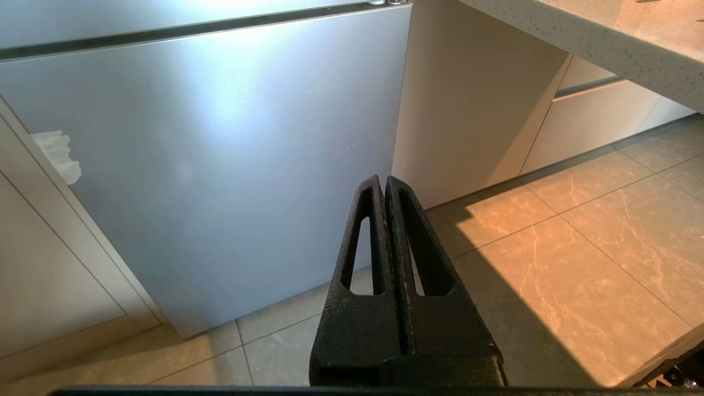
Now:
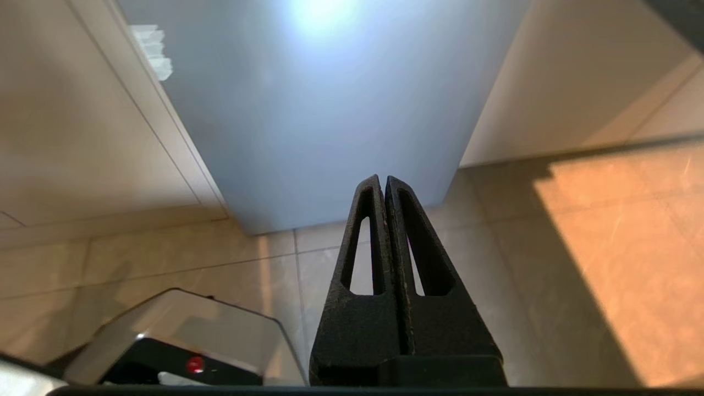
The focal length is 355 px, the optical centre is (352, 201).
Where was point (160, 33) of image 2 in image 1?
[65, 138]
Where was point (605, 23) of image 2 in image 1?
[470, 81]
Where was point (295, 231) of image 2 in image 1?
[237, 321]
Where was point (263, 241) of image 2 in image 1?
[203, 341]
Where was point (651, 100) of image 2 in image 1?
[526, 136]
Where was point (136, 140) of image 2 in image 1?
[42, 255]
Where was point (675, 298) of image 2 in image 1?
[600, 298]
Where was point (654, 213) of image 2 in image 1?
[561, 228]
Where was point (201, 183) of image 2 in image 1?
[123, 289]
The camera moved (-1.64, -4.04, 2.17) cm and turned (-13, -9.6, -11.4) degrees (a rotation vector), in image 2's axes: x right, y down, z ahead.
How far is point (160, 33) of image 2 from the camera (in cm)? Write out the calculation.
In image 1: (65, 138)
Lens distortion: small
Corrected for the turn = (65, 138) rotated by (13, 9.6, 11.4) degrees = (158, 13)
Disparity in y = 13 - 33 = -20 px
Pixels from centre = 13 - 201 = -188 px
Depth = (focal length · move down - pixels from centre · move ahead) / disparity = (355 · (-4.04) - (-188) · 2.17) / (-20) = (-1434.2 - (-407.96)) / (-20) = -1026.24 / (-20) = 51.3 cm
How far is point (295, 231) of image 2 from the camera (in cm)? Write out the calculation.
In image 1: (237, 321)
Lens distortion: small
Corrected for the turn = (237, 321) rotated by (13, 9.6, 11.4) degrees = (291, 217)
Disparity in y = 217 - 231 = -14 px
Pixels from centre = 217 - 201 = 16 px
Depth = (focal length · move down - pixels from centre · move ahead) / disparity = (355 · (-4.04) - 16 · 2.17) / (-14) = (-1434.2 - 34.72) / (-14) = -1468.92 / (-14) = 104.9 cm
